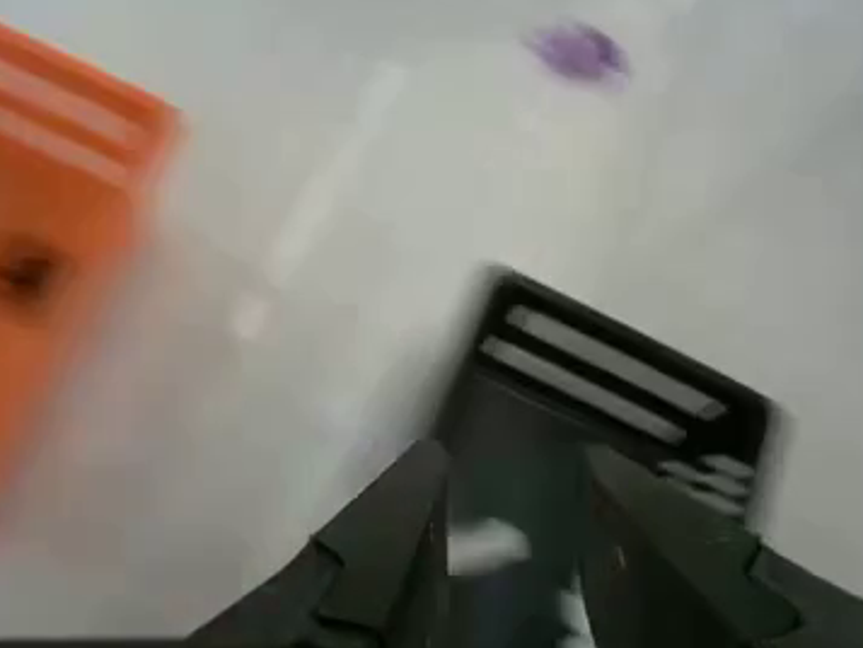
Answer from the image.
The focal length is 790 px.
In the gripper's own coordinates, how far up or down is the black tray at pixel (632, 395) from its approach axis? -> down 5.7 centimeters
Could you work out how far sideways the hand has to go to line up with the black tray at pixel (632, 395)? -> right 5.6 centimeters
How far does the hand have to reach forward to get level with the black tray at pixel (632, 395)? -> 15.8 centimeters
